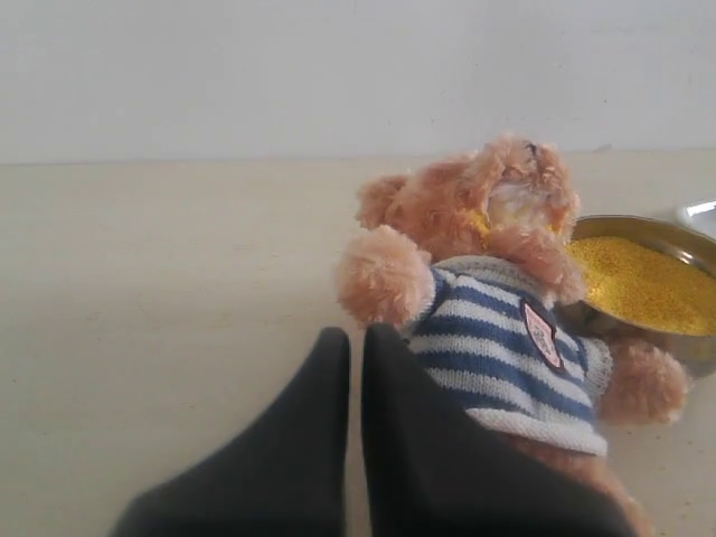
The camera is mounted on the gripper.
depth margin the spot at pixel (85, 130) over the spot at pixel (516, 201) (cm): 36.4
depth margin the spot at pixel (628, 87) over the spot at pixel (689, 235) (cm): 26.0
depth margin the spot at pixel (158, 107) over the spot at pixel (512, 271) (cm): 39.0
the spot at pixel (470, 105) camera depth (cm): 67.0
